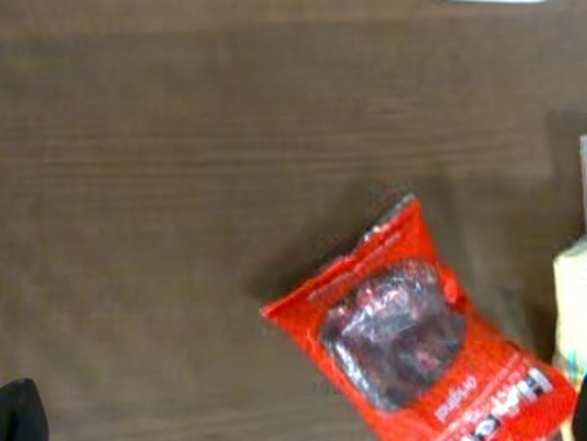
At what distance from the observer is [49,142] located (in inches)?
13.70

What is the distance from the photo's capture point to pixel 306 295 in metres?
0.32

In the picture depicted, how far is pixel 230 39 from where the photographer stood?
354 mm

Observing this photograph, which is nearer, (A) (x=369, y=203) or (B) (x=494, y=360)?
(B) (x=494, y=360)

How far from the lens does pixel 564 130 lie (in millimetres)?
350

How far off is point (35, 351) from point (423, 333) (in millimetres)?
235

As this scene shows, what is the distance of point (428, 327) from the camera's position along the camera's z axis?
30.9cm

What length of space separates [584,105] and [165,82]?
0.910ft

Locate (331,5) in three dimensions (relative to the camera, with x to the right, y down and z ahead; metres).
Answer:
(0.026, -0.142, 0.356)

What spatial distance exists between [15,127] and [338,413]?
0.893ft

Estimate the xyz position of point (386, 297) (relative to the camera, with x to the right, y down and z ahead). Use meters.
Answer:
(0.053, 0.044, 0.308)

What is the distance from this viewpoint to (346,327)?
30.8 centimetres

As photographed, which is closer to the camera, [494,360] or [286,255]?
[494,360]

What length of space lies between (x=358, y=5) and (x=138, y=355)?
26.6 cm

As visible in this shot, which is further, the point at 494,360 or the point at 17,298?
the point at 17,298

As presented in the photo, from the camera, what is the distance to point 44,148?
34.8cm

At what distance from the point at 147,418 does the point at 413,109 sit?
0.845ft

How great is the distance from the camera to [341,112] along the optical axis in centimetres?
35.0

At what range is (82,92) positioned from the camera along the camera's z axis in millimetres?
351

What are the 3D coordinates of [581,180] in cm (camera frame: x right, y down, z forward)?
(19.1, -2.6, 34.8)

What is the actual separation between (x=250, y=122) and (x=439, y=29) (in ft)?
0.46
